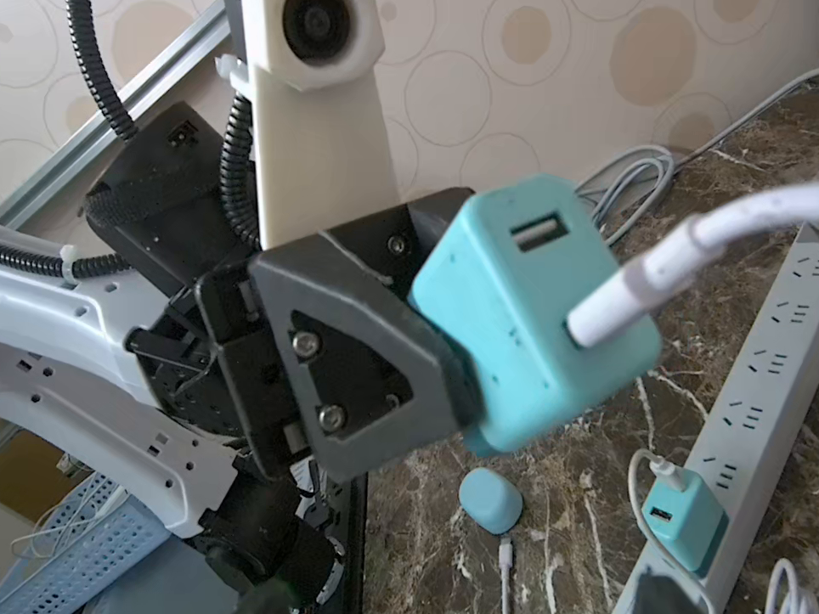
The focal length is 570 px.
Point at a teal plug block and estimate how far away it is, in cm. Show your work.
Position in the image: (522, 257)
Edges: (459, 211), (578, 413)
Apparent span = √((578 − 459)² + (413 − 211)²) = 234 px
Actual span ≈ 3.8 cm
Distance from the camera = focal length × actual span ÷ apparent span = 570 × 3.8 ÷ 234 = 9.3 cm
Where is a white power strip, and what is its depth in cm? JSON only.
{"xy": [748, 434], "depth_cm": 36.8}
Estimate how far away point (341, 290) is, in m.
0.135
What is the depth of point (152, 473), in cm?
44.0
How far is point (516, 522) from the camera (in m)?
0.468
